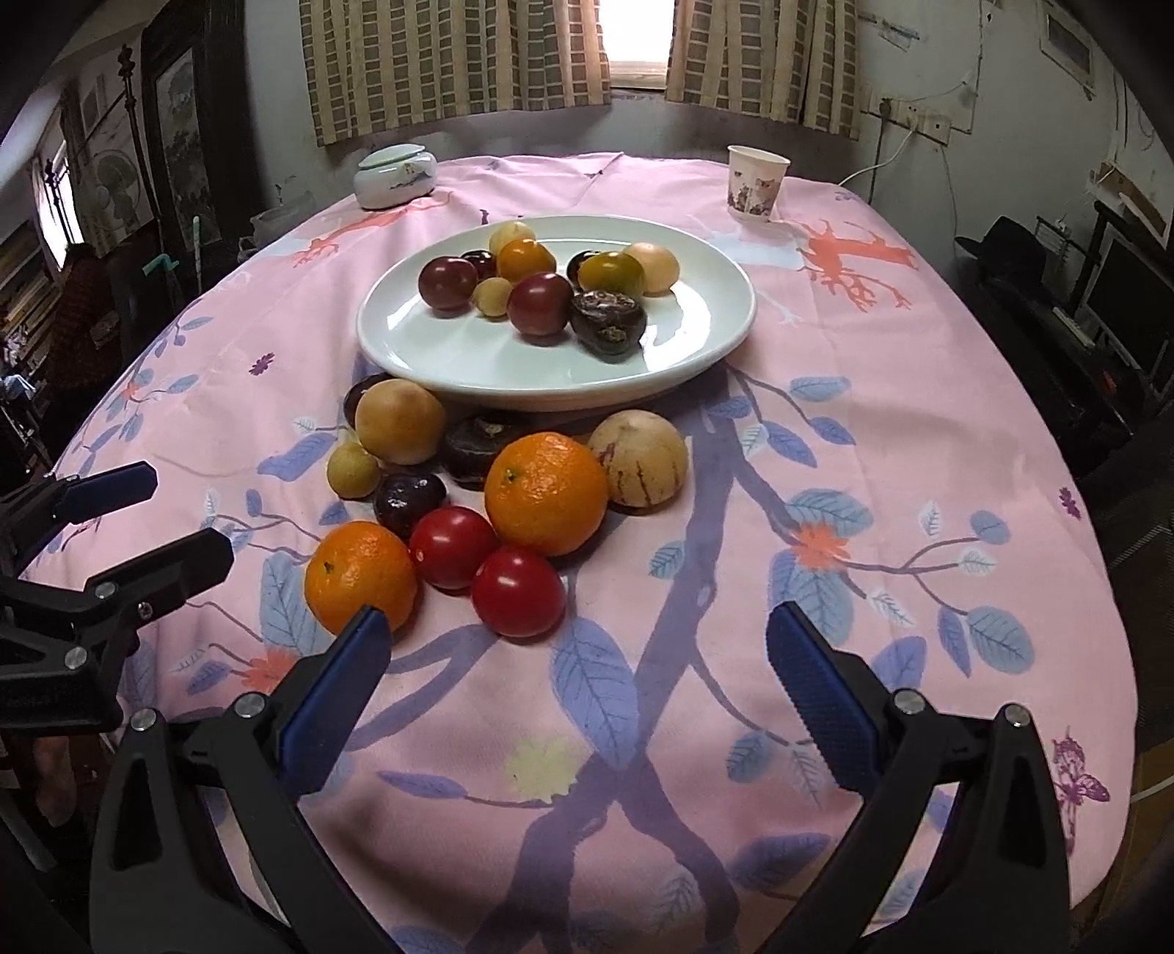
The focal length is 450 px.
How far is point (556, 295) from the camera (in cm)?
24.2
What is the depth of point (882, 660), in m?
0.133
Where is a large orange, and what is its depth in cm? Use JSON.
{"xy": [544, 485], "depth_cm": 15.6}
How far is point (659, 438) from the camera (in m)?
0.177
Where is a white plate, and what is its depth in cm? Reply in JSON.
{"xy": [475, 359], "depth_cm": 25.4}
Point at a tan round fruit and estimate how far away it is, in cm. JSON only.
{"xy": [397, 415], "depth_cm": 18.4}
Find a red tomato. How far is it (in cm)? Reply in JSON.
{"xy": [519, 594], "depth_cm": 14.4}
